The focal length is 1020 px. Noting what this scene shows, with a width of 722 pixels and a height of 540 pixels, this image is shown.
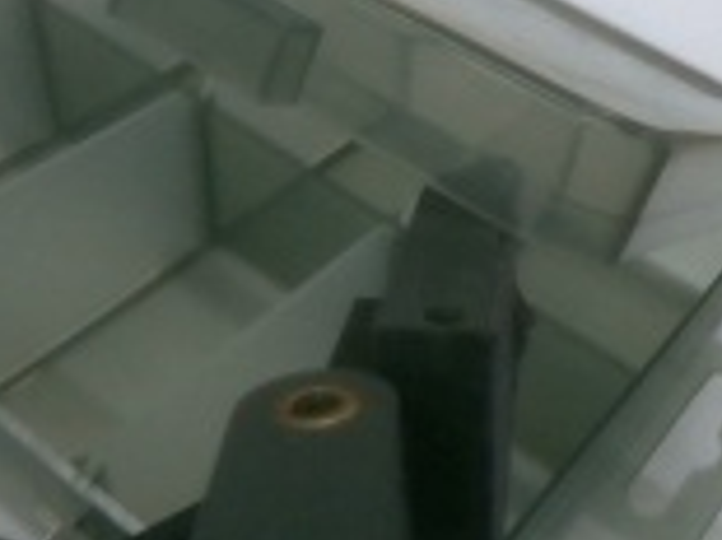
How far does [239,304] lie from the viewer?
214 mm

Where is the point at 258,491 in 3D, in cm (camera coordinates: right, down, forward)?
(-0.6, 1.3, 6.4)

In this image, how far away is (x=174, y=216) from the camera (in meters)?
0.21

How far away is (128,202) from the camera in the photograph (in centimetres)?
19.6

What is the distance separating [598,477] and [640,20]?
0.19 metres

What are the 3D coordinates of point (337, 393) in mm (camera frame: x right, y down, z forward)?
(-1, 8, 72)

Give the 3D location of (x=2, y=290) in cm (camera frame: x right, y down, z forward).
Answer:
(-5.9, 0.3, 18.7)

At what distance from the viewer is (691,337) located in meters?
0.16

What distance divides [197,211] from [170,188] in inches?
0.45

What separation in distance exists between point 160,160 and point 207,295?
1.31 inches

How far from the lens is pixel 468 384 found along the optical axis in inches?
2.97

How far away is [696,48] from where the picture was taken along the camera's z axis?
11.42 inches

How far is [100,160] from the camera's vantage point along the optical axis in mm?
184

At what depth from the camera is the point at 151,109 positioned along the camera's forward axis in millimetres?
185

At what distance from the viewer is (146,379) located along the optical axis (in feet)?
0.67

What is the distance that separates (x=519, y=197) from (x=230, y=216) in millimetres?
126
